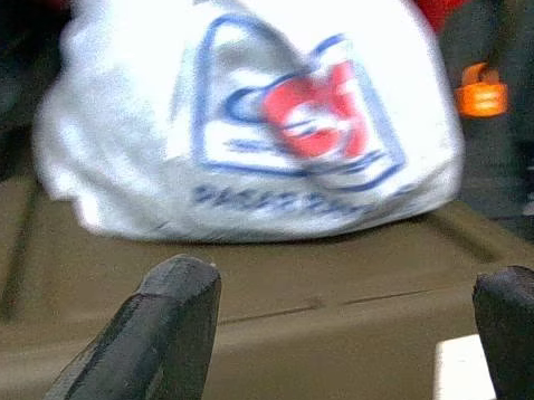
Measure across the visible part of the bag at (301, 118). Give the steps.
Real size ≈ 33.2 cm
Edge pixels: (38, 118), (456, 118)
Size in pixels = 456 - 38 = 418 px
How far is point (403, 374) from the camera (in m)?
0.288
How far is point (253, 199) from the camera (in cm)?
31.5
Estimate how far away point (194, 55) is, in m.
0.285
